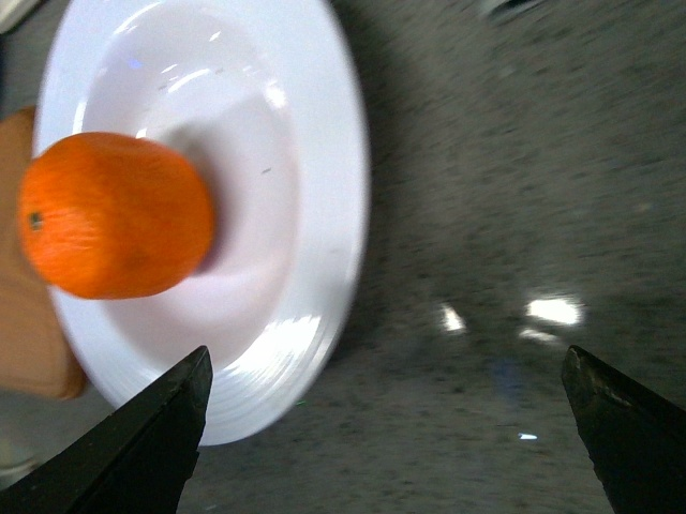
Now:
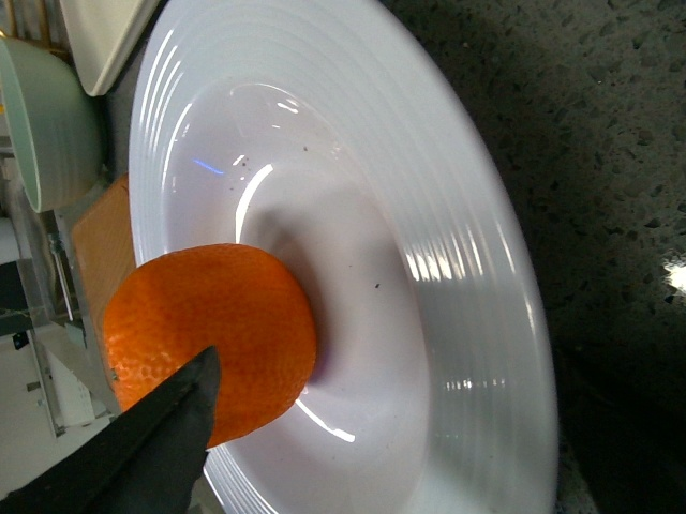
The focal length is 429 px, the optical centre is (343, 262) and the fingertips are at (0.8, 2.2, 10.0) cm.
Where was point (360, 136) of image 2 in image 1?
[279, 34]
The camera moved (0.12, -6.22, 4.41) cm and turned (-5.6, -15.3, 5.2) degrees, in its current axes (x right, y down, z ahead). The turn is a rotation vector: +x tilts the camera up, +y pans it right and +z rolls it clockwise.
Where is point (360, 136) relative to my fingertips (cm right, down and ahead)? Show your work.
In image 1: (279, 34)
Lens distortion: small
Without the rotation = (279, 34) rotated by (5.6, 15.3, -5.2) degrees = (370, -18)
Shift in y = -18 - 136 = -154 px
Pixels from centre = -18 - 262 = -280 px
Depth = (focal length * move down - pixels from centre * move ahead) / shift = (429 * (-6.22) - (-280) * 4.41) / (-154) = (-2668.38 - (-1234.8)) / (-154) = -1433.58 / (-154) = 9.3 cm
Right of the camera = (x - centre x) * depth / focal length = (360 - 343) * 9.3 / 429 = 0.4 cm
Down from the camera = (y - centre y) * depth / focal length = (136 - 262) * 9.3 / 429 = -2.7 cm
From the fingertips = (right, down, depth) - fingertips = (0.4, -2.7, 9.3) - (0.8, 2.2, 10.0) = (-0.4, -4.9, -0.7) cm
If I closed now, would that point be between the fingertips? no
